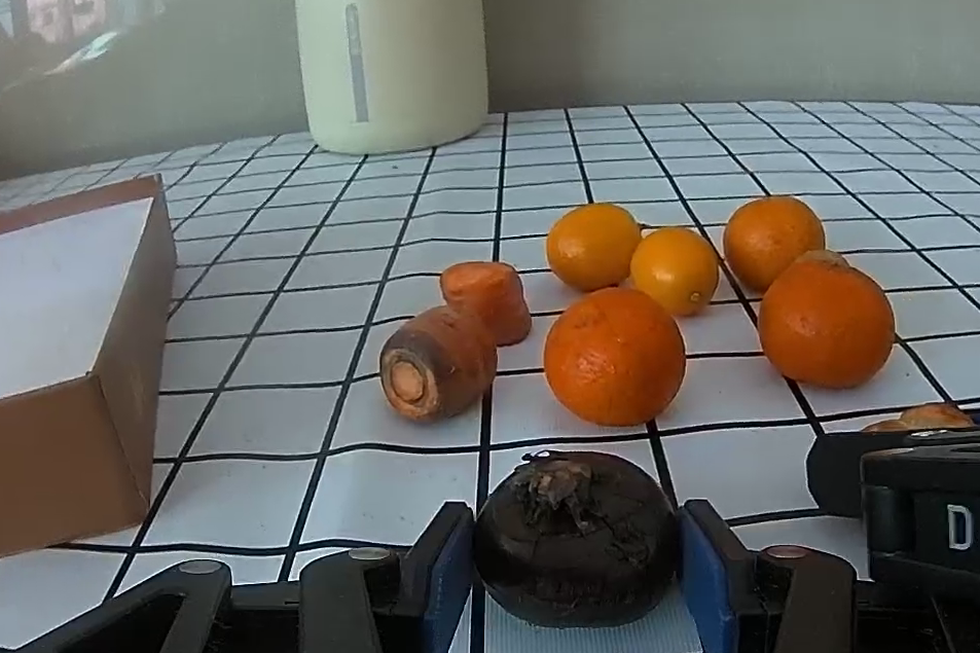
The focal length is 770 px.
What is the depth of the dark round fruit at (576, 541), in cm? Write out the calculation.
True size: about 3.2 cm
Edge pixels: (576, 452), (576, 625)
Size in pixels = 625 - 452 = 173 px
Distance = focal length * true size / size in pixels = 770 * 3.2 / 173 = 14.2 cm
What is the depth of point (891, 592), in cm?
9.5
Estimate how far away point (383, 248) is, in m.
0.35
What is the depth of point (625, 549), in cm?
13.2
